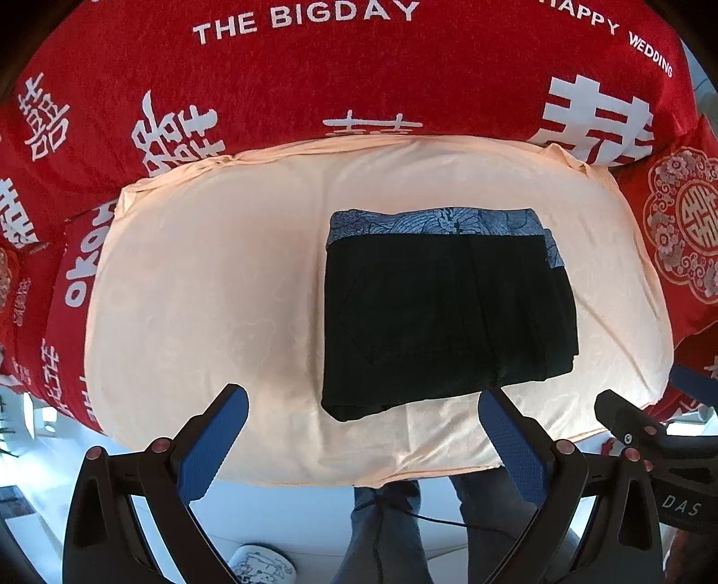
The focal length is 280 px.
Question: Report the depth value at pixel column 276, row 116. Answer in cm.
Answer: 31.9 centimeters

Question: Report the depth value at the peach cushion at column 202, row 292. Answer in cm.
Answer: 33.2 centimeters

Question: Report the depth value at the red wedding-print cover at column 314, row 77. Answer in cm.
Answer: 27.4 centimeters

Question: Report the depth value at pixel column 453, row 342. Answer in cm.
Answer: 23.6 centimeters

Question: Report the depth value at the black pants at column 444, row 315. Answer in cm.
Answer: 24.3 centimeters

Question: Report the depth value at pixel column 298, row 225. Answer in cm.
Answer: 36.7 centimeters

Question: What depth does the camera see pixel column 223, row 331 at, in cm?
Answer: 31.7 centimeters

